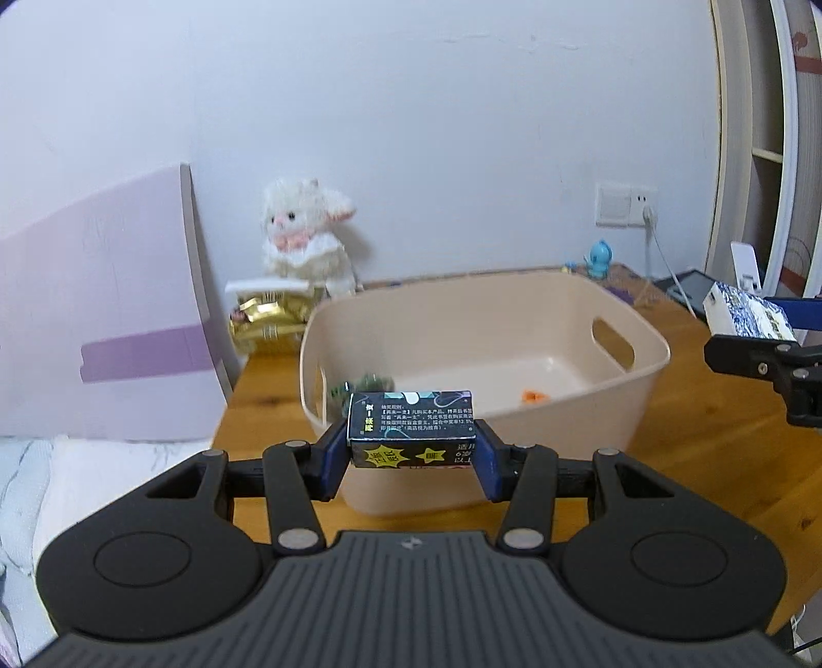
Q: If the robot kept only the right half of the image, would the gold packet seen at column 267, row 321 still be visible?
A: no
Q: Does the part of the beige plastic basket seen at column 637, row 375 lie within pixel columns 0 to width / 2?
A: no
Q: Is the blue figurine seen at column 600, row 258 neither left of the centre nor in the exact middle of the photo?
A: yes
